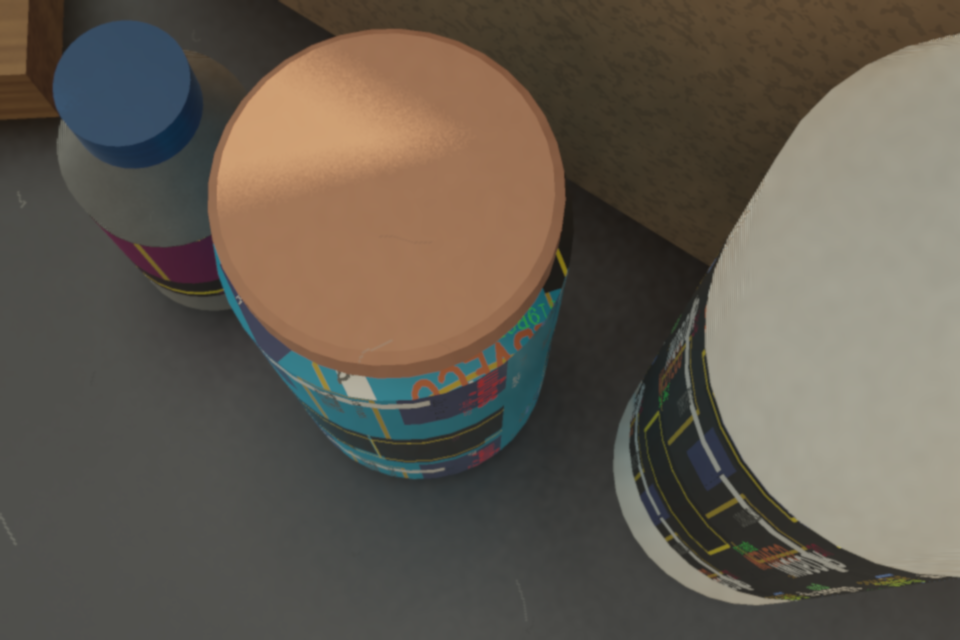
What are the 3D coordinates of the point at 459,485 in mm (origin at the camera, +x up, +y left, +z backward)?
(-47, 6, -350)

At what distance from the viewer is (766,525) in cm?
21.6

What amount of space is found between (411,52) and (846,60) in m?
0.082

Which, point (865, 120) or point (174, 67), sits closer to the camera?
point (865, 120)

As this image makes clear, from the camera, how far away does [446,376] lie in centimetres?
23.2

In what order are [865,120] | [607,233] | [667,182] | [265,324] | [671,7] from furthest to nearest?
[607,233], [667,182], [671,7], [265,324], [865,120]

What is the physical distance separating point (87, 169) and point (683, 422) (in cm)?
15.0

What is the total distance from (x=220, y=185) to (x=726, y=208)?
0.150 meters

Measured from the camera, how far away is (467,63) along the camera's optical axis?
0.751 ft

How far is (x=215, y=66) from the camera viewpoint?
30.1 cm

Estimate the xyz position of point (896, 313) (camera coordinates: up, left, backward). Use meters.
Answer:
(0.001, -0.049, -0.146)

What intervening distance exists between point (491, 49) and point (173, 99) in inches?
3.62

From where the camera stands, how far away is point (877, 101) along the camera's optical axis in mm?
160

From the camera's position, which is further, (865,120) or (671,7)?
(671,7)

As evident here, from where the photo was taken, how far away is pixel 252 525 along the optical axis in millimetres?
347

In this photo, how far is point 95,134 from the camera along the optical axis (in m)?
0.268

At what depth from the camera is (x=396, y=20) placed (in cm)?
34.6
